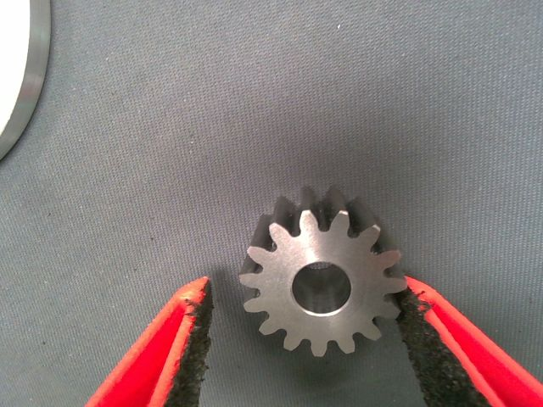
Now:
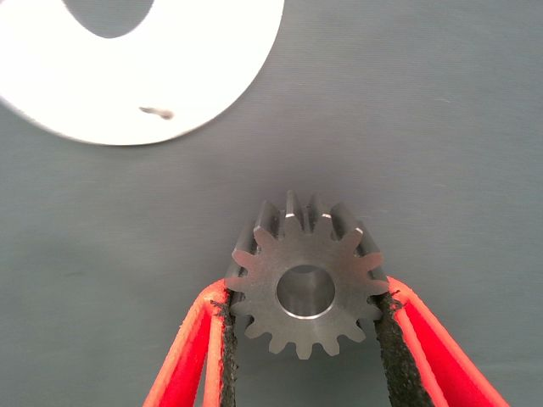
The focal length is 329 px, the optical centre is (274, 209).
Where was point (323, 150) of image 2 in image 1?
[179, 147]
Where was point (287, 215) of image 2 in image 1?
moved
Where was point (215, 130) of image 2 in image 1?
[28, 151]
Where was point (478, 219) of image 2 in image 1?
[442, 201]
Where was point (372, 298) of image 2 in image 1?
on the gripper
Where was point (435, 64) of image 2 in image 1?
out of view
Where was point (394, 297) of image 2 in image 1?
on the gripper
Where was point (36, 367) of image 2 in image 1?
out of view
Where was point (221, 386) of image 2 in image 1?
on the gripper
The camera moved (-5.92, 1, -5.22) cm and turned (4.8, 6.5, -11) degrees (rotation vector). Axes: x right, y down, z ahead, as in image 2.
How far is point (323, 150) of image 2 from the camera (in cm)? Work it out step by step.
Same point in image 1: (179, 147)
Lens distortion: small
With the camera's turn undone = (179, 147) rotated by (-4.8, -6.5, 11) degrees = (150, 152)
Shift in x = 150 − 323 = -173 px
Pixels from centre = 150 − 274 = -124 px
Depth = (focal length × move right − pixels from centre × move ahead) / shift = (329 × (-5.92) − (-124) × (-5.22)) / (-173) = (-1947.68 − 647.28) / (-173) = -2594.96 / (-173) = 15.0 cm
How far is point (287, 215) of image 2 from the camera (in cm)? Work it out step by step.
Same point in image 1: it moved, so can't triangulate
Depth by eye ≈ 7.8 cm
